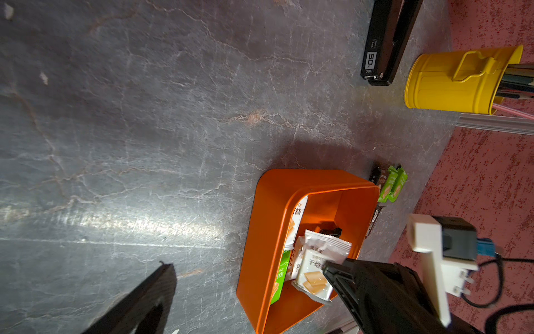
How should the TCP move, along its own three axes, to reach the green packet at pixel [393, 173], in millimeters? Right by 282 mm / down by 111 mm / forward by 297 mm
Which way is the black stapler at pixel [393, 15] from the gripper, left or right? Right
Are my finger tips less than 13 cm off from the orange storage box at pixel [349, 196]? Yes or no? No
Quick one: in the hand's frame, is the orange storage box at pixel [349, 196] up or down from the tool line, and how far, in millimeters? Down by 99 mm
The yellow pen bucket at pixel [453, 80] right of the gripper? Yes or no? Yes
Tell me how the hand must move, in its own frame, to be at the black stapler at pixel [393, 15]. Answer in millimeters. Right by 157 mm / up by 138 mm / forward by 218 mm
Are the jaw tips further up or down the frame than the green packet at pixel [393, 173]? Down
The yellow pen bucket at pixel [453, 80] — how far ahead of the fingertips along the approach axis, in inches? Roughly 9.8 in
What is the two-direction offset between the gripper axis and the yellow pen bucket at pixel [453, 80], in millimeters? Right by 288 mm / up by 68 mm
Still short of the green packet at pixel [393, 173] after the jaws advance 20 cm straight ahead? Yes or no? Yes
